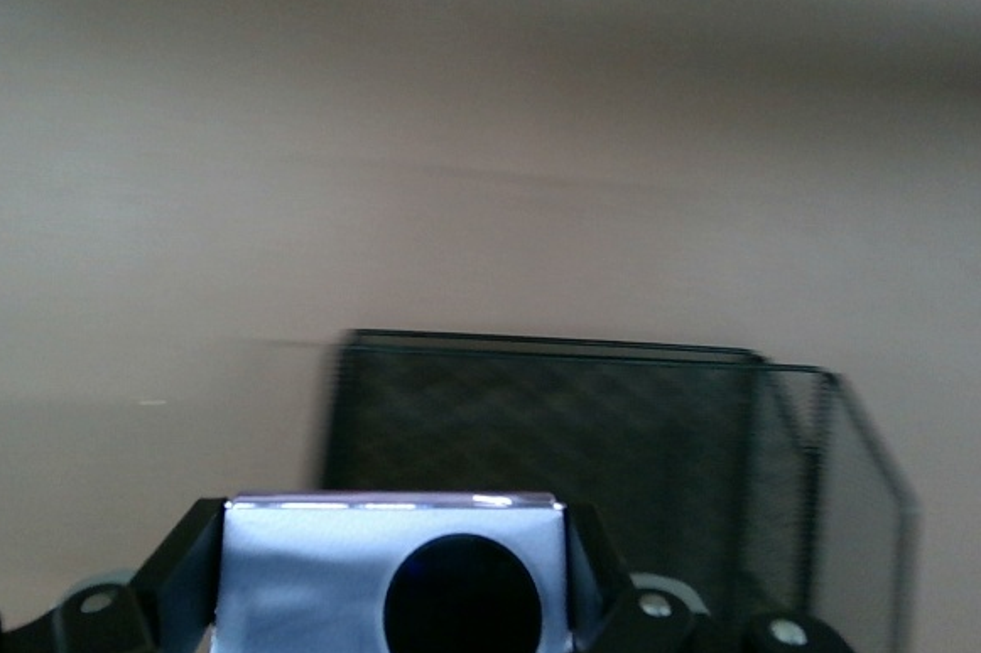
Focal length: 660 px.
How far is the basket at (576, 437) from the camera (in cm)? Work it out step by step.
Real size ≈ 38.0 cm
Edge pixels: (338, 347), (915, 548)
Size in the image = sqrt((915 - 338)^2 + (548 - 347)^2) = 611 px
Depth = focal length * real size / size in the image = 660 * 38.0 / 611 = 41.0 cm
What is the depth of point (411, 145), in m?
0.37
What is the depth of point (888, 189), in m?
0.40
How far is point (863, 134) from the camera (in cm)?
39.5
